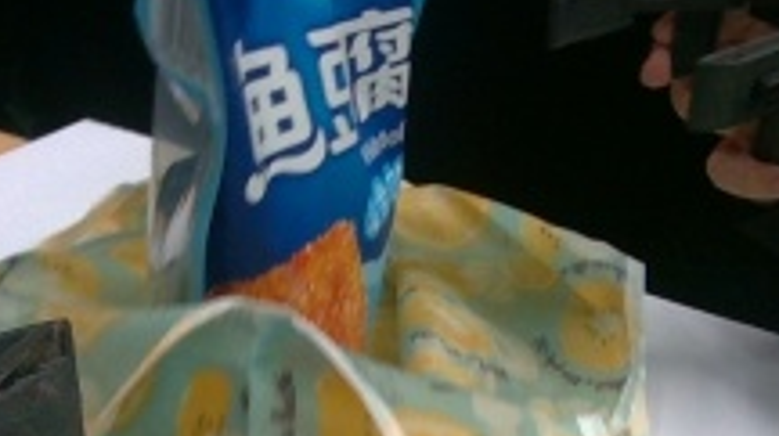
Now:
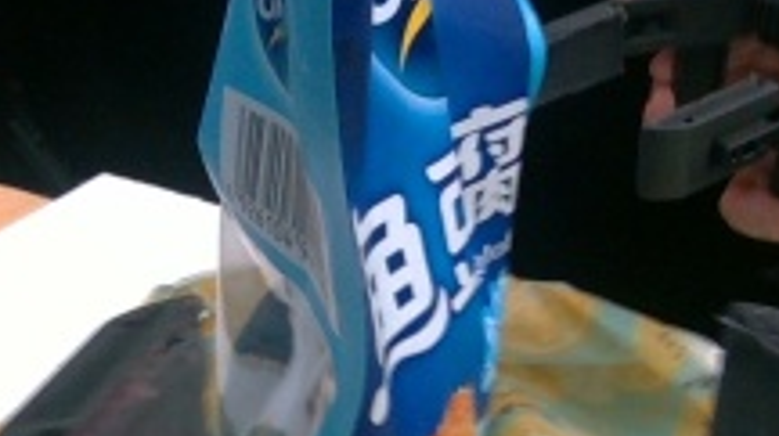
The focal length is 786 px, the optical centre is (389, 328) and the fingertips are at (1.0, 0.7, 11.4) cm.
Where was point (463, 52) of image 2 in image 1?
out of view
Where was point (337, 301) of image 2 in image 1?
[218, 102]
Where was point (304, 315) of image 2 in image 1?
[199, 116]
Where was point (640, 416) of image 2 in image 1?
[534, 309]
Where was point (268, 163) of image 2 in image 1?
[180, 14]
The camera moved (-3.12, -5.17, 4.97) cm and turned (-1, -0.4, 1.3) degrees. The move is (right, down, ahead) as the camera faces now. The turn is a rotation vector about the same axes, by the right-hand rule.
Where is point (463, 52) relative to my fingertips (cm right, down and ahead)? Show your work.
In image 1: out of view, so can't triangulate
Estimated depth ≈ 19.4 cm
Right of the camera = (x - centre x) × depth / focal length = (463 - 389) × 19.4 / 786 = 1.8 cm
Down from the camera = (y - centre y) × depth / focal length = (52 - 328) × 19.4 / 786 = -6.8 cm
Offset = (right, down, depth) - fingertips = (1.8, -6.8, 19.4) - (1.0, 0.7, 11.4) = (0.8, -7.5, 8.0) cm
If I closed now, would that point be between the fingertips? no
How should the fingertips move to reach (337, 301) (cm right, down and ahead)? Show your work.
In image 1: (218, 102)
Lens distortion: small
Without the rotation = (218, 102) rotated by (1, 0.4, -1.3) degrees = (218, 91)
Disparity in y = 91 - 301 = -210 px
Pixels from centre = 91 - 328 = -237 px
Depth = (focal length × move down - pixels from centre × move ahead) / disparity = (786 × (-5.17) - (-237) × 4.97) / (-210) = (-4063.62 - (-1177.89)) / (-210) = -2885.73 / (-210) = 13.7 cm
Right of the camera = (x - centre x) × depth / focal length = (337 - 389) × 13.7 / 786 = -0.9 cm
Down from the camera = (y - centre y) × depth / focal length = (301 - 328) × 13.7 / 786 = -0.5 cm
Offset = (right, down, depth) - fingertips = (-0.9, -0.5, 13.7) - (1.0, 0.7, 11.4) = (-1.9, -1.2, 2.3) cm
If I closed now, would that point be between the fingertips? no
